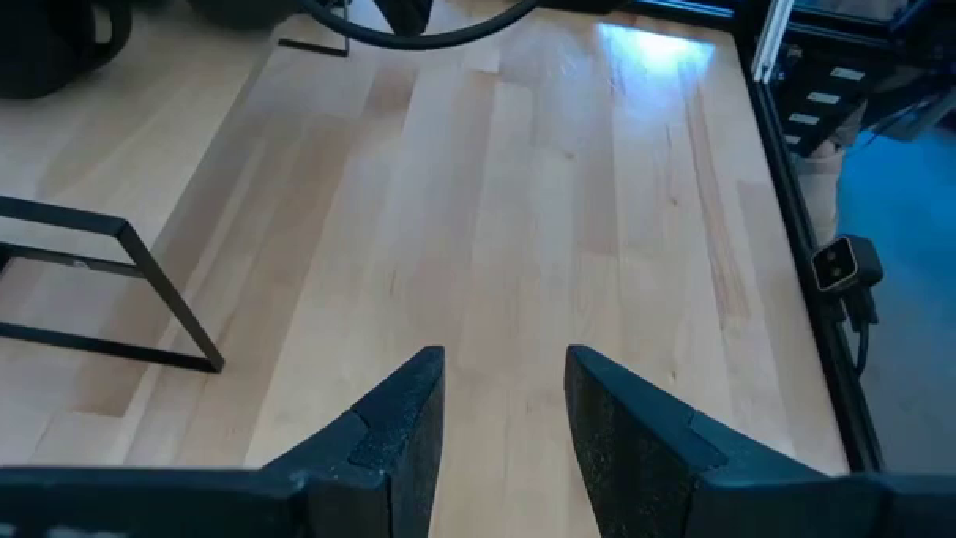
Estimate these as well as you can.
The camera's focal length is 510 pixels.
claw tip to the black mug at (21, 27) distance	34 centimetres
